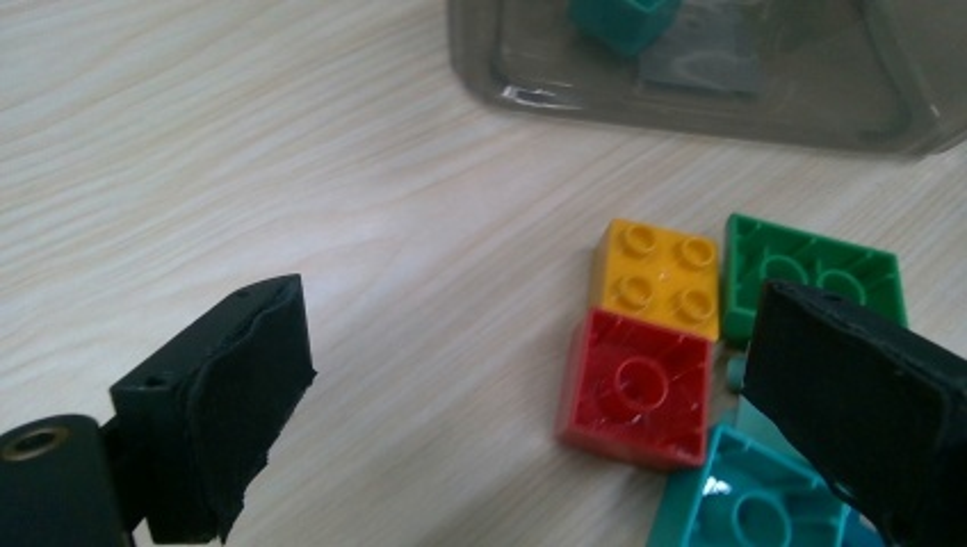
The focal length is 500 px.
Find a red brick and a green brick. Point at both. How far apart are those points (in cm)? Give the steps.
Red brick: pixel (632, 386), depth ~ 12.5 cm
Green brick: pixel (799, 267), depth ~ 13.8 cm
Gap across the image ~ 5.9 cm
Depth gap = 13.8 - 12.5 = 1.3 cm
Total distance = sqrt(gap across the image**2 + depth gap**2) = sqrt(5.9**2 + 1.3**2) = 6.0 cm
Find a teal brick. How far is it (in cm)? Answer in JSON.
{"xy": [740, 507], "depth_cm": 11.2}
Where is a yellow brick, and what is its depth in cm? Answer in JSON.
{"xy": [662, 279], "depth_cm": 13.6}
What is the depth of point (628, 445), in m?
0.116
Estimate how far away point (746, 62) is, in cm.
20.4
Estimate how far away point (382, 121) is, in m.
0.177
